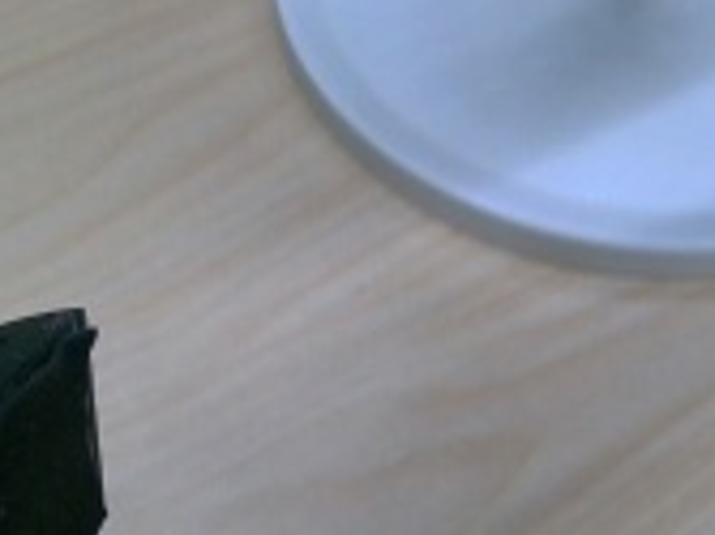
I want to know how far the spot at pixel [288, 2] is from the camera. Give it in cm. 27.1cm.
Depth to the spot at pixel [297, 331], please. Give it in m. 0.226m.
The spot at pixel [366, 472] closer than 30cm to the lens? Yes.
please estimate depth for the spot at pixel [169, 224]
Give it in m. 0.244m.
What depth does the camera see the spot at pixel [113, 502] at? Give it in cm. 20.3cm.
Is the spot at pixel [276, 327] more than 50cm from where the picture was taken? No.
